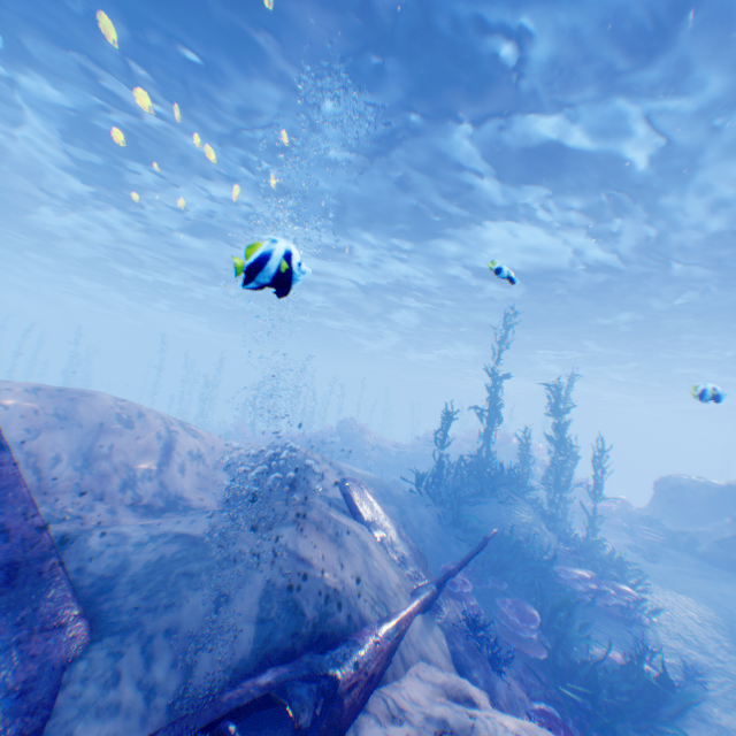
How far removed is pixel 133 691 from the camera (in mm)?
3629

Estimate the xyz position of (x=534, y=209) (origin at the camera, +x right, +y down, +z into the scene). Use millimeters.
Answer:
(6389, -6079, 14148)

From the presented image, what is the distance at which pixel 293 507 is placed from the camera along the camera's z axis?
5.88 metres

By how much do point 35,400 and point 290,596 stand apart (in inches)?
257

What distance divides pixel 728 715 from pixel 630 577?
5.22m

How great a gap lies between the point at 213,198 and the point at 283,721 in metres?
19.0

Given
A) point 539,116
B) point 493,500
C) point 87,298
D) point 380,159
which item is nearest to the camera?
point 539,116

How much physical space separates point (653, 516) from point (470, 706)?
16.0m

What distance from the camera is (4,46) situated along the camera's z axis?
10922mm

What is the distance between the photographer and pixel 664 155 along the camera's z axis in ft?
35.2

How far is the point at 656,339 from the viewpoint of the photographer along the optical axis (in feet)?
84.9

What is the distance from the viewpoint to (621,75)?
8.70 m

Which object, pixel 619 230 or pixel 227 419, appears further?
pixel 227 419

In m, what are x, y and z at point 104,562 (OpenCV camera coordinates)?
(-3.52, 2.60, 4.91)

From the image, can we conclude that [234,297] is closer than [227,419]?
Yes

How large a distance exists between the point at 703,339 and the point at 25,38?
3563 cm

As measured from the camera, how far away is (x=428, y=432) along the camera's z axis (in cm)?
2797

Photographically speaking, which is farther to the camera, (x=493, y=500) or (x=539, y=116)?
(x=493, y=500)

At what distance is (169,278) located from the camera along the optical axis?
3167cm

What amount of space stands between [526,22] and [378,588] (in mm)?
11497

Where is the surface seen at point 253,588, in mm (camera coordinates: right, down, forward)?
(-1432, 2756, 4605)

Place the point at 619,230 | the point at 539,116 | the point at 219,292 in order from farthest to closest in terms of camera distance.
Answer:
the point at 219,292 → the point at 619,230 → the point at 539,116

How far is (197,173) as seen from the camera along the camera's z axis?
613 inches
